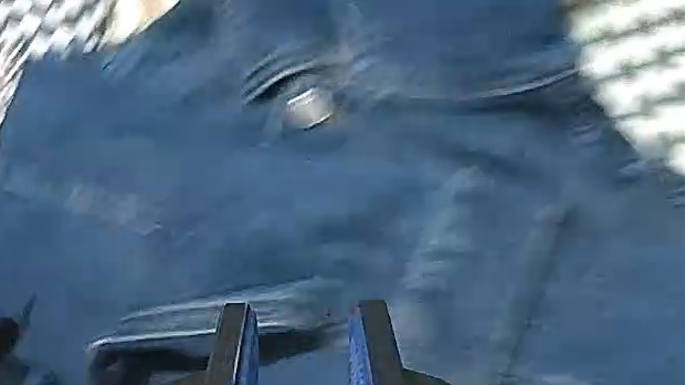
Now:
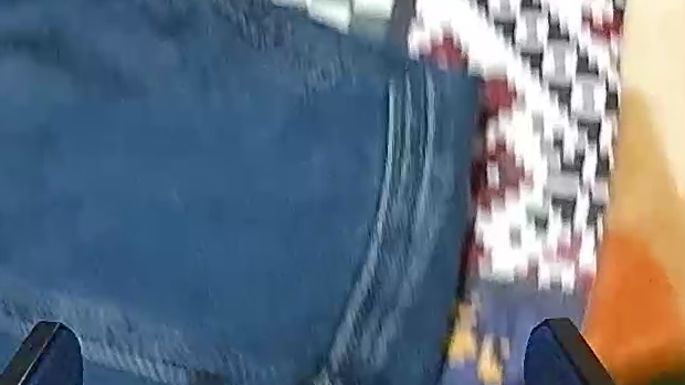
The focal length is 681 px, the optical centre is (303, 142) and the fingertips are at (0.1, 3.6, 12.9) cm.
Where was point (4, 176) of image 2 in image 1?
[458, 266]
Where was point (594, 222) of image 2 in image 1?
out of view
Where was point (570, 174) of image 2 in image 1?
out of view
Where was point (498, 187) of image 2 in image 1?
out of view
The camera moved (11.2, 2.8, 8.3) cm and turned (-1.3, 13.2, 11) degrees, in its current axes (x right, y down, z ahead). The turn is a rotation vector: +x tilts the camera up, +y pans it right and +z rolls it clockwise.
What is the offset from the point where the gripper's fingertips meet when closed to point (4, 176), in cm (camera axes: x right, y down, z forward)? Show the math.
Same point in image 1: (458, 266)
Lens distortion: too large to triangulate
Depth ≈ 21.9 cm
Right of the camera ≈ -10.3 cm
Down from the camera ≈ 1.2 cm
From the fingertips = (right, down, depth) - fingertips = (-10.3, 1.2, 21.9) - (0.1, 3.6, 12.9) = (-10.4, -2.4, 9.0) cm
If I closed now, would that point be between the fingertips? no
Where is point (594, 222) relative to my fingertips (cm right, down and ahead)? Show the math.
Same point in image 1: out of view, so can't triangulate
Depth ≈ 16.9 cm
Right of the camera ≈ 7.8 cm
Down from the camera ≈ 2.1 cm
From the fingertips = (right, down, depth) - fingertips = (7.8, 2.1, 16.9) - (0.1, 3.6, 12.9) = (7.7, -1.5, 4.0) cm
If I closed now, would that point be between the fingertips? no
